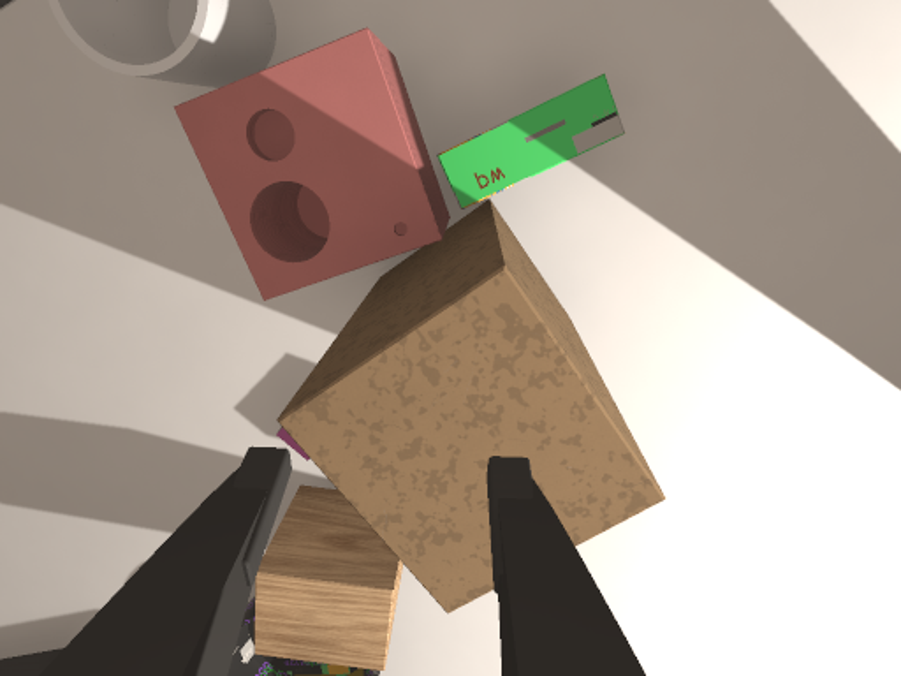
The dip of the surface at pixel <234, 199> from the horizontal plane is 0°.
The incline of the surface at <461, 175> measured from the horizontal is 0°.
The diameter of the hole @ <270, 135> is 0.02 meters.
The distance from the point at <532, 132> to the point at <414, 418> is 0.15 meters.
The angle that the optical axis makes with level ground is 71°.
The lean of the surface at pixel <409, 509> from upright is 90°.
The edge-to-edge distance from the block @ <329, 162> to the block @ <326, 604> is 0.15 meters.
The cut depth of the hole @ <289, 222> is 0.07 meters.
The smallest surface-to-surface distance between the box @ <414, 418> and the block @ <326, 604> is 0.09 meters.
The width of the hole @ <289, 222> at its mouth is 0.03 meters.
